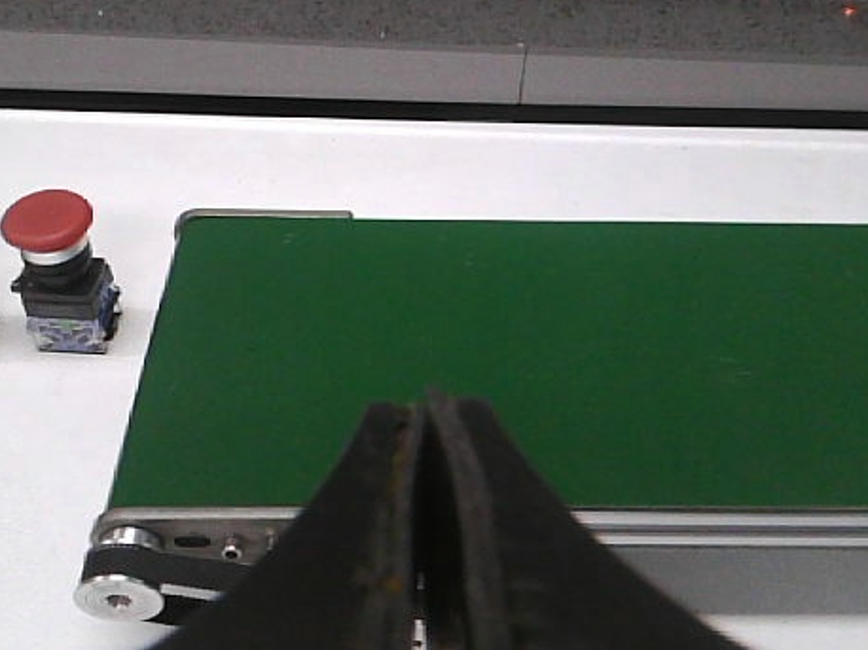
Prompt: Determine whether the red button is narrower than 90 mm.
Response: yes

